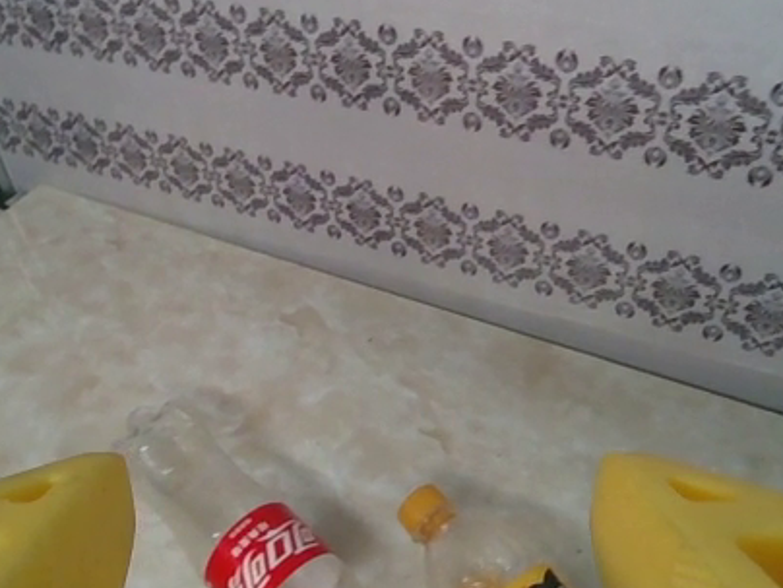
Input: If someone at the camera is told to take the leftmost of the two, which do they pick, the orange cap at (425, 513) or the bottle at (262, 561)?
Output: The bottle.
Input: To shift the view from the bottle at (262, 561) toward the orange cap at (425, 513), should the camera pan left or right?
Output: Right.
